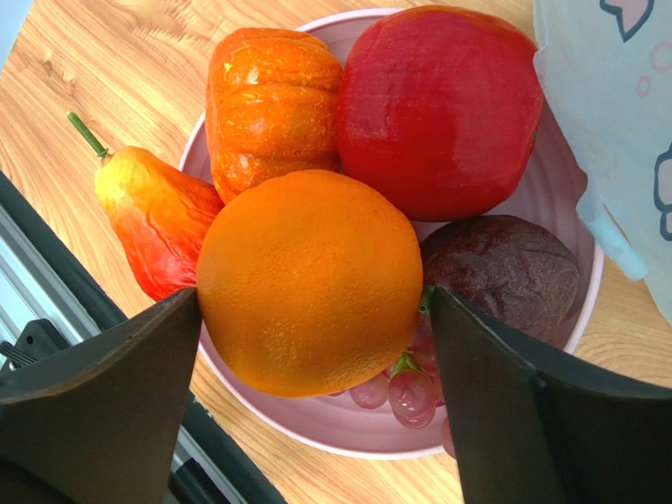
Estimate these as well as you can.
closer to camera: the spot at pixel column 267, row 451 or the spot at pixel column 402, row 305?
the spot at pixel column 402, row 305
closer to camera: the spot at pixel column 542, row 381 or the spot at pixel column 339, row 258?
the spot at pixel column 542, row 381
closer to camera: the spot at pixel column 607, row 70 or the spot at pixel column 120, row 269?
the spot at pixel column 607, row 70
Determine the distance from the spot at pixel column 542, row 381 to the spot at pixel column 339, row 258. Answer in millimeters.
approximately 58 mm
